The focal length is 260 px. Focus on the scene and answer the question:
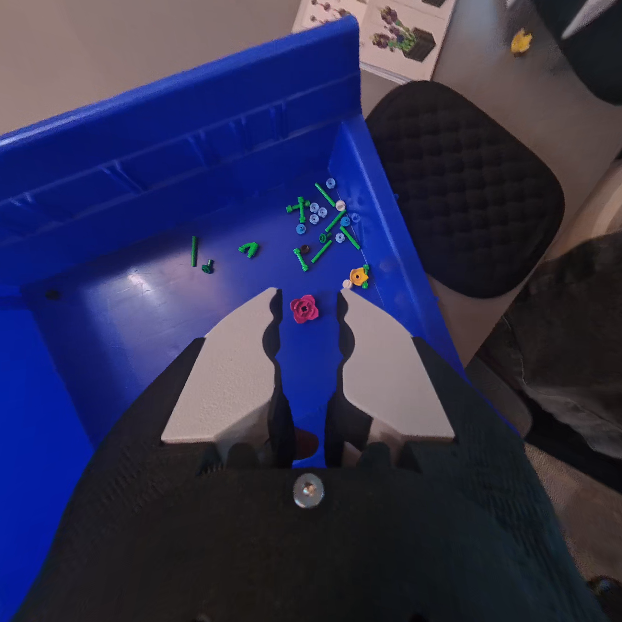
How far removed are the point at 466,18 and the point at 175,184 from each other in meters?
0.28

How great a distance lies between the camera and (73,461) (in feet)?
0.61

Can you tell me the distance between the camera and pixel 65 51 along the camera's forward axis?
0.664 ft

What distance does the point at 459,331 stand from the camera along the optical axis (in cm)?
22.7

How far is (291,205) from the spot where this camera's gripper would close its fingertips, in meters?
0.11

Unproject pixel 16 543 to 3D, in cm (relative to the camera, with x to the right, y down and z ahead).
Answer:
(-16.1, 12.7, 14.3)

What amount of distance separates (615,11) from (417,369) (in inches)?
14.28

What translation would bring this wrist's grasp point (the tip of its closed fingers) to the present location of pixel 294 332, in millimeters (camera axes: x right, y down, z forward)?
(-13, 27, 71)

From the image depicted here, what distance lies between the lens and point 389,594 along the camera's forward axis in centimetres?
3.8

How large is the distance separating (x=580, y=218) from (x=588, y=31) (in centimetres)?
14.8

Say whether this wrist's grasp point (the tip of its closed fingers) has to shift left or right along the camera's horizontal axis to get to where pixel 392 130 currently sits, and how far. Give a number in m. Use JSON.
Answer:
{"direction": "right", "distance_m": 0.064}

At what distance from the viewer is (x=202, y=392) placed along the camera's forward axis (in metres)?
0.07

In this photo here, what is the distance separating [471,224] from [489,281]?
1.88 inches

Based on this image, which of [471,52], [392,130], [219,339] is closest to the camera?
[219,339]

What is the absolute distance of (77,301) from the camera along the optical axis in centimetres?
20.3

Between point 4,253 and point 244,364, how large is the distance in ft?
0.64

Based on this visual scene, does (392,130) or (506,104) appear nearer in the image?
(392,130)

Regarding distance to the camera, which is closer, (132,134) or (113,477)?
(113,477)

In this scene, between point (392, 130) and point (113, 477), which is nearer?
point (113, 477)

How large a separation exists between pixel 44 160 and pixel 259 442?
0.520ft

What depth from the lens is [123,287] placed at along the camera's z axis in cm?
20.5

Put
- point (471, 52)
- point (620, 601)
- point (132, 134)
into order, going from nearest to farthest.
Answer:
point (132, 134) → point (471, 52) → point (620, 601)

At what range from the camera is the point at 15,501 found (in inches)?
5.89

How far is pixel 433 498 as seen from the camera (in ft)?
0.16

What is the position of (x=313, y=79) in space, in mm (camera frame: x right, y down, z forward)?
(1, -121, 136)

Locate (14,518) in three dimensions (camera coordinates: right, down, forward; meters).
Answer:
(-0.166, 0.116, 0.146)

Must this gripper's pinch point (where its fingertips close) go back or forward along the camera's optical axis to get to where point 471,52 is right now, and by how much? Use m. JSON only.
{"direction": "forward", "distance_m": 0.081}
